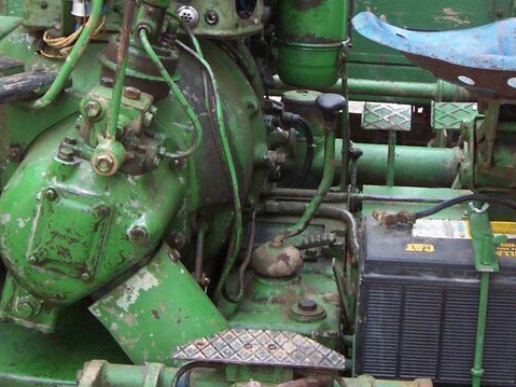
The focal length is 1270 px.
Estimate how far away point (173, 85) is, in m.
1.978
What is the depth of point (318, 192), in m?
2.005
